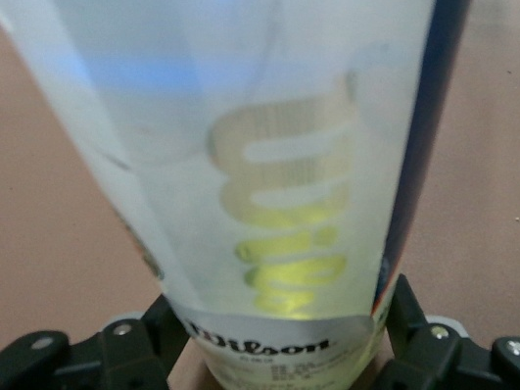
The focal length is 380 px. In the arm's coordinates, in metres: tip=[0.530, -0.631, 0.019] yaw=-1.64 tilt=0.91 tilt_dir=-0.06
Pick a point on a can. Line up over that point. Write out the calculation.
Can: at (274, 145)
Where the gripper would land: (295, 321)
Error right in the image ≈ 0.007 m (measured parallel to the ground, though from here the point appears left of the landing spot)
Error up in the image ≈ -0.028 m (measured parallel to the ground, though from here the point appears above the landing spot)
Image right, in the arm's axes = (cos(yaw), sin(yaw)) = (cos(-1.64), sin(-1.64)) = (-0.069, -0.998)
Image up, in the arm's axes = (-sin(yaw), cos(yaw)) = (0.998, -0.069)
Move = error right · image right + error up · image up = 0.007 · (-0.069, -0.998) + (-0.028) · (0.998, -0.069) = (-0.028, -0.005) m
Goal = tip + move = (0.530, -0.631) + (-0.028, -0.005) = (0.502, -0.636) m
Distance to move = √((-0.028)² + (-0.005)²) = 0.028 m
Lined up before moving (within 0.02 m)? 0.028 ≥ 0.02, so no
